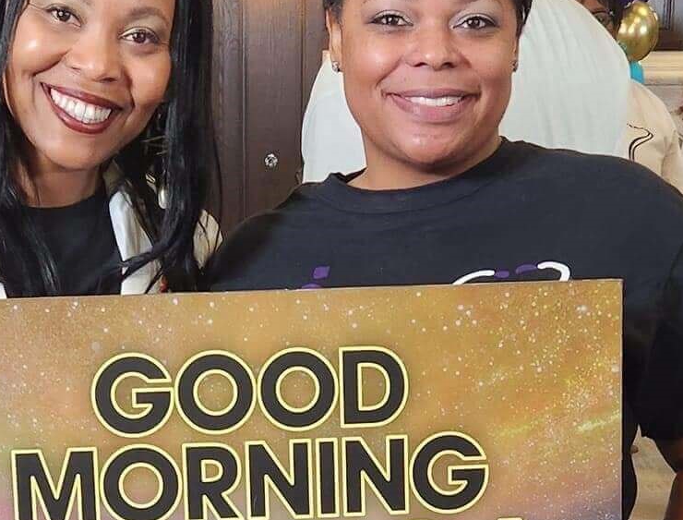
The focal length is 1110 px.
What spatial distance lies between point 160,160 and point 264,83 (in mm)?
4107

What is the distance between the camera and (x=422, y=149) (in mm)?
991

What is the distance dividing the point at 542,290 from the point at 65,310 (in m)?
0.36

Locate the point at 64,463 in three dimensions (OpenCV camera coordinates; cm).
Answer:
(-21, 15, 83)

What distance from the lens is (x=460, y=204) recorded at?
100 centimetres

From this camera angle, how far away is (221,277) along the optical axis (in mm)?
1041

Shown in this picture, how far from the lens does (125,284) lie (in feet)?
3.54

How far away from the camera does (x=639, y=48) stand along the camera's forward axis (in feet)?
13.9

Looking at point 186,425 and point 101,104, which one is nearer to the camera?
point 186,425

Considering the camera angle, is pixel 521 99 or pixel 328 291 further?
pixel 521 99

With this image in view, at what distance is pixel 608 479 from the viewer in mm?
857

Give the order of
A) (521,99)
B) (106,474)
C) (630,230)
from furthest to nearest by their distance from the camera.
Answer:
(521,99) > (630,230) > (106,474)

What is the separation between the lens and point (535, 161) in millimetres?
1031

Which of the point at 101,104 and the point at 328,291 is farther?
the point at 101,104

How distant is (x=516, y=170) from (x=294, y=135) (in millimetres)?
4256

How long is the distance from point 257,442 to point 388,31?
39cm

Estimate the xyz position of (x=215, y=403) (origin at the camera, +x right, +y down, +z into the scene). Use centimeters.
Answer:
(-10, 11, 84)

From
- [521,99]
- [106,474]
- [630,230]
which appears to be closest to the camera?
[106,474]

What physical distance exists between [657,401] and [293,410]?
37 cm

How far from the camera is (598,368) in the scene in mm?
849

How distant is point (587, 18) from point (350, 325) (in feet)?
3.22

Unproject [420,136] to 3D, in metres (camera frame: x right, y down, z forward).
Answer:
(0.07, -0.11, 0.99)

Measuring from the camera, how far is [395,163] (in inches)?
40.7
